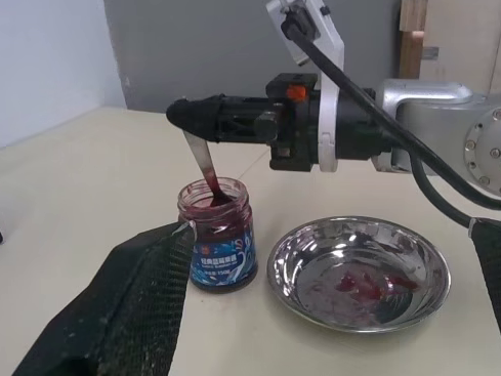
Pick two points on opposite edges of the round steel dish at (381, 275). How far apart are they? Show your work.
True size ~ 13.8 cm
Edge pixels: (267, 275), (450, 275)
Size in the image = 450 - 267 = 183 px
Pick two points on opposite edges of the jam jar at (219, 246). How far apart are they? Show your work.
True size ~ 7.8 cm
Edge pixels: (213, 195), (226, 291)
Size in the image = sqrt((226 - 213)**2 + (291 - 195)**2) = 97 px
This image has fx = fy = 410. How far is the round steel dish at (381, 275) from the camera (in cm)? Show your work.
Distance = focal length * true size / size in the image = 410 * 13.8 / 183 = 30.9 cm
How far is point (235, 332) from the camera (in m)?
0.293
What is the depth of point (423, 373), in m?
0.258
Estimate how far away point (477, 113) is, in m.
0.208
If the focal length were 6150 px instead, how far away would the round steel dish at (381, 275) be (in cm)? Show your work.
Distance = focal length * true size / size in the image = 6150 * 13.8 / 183 = 463.8 cm
